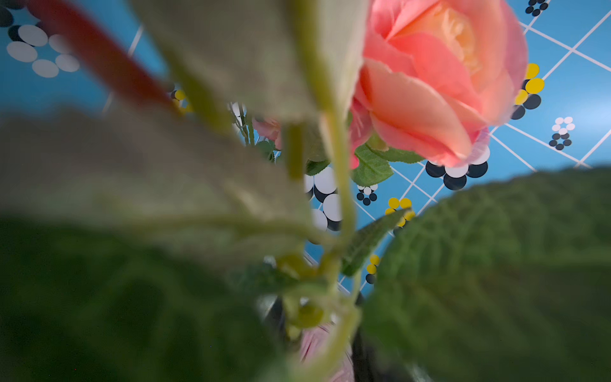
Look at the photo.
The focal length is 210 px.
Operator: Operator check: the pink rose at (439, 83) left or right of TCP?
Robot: Right.
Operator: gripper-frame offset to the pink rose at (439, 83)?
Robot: Right by 3.9 cm, up by 8.3 cm, forward by 1.0 cm.
